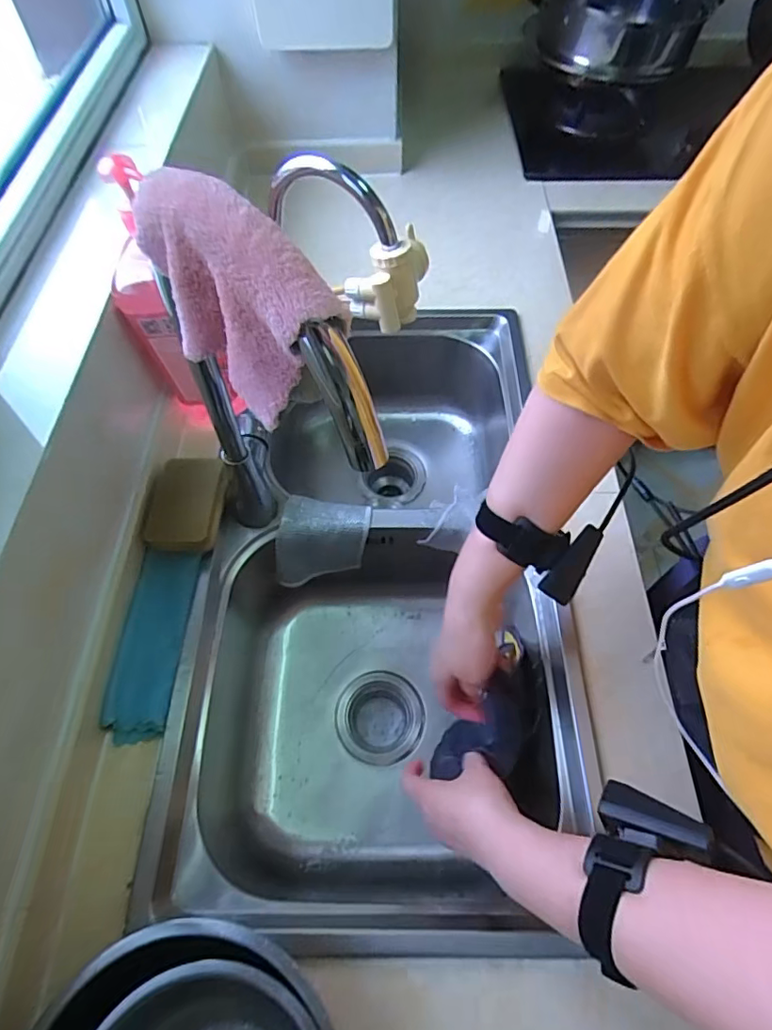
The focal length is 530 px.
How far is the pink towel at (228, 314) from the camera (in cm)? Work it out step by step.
Edge pixels: (165, 167), (347, 327)
Real span ≈ 13.2 cm
Span in the image = √((347 - 165)² + (327 - 167)²) = 242 px
Distance = focal length × real span / span in the image = 530 × 13.2 / 242 = 28.9 cm
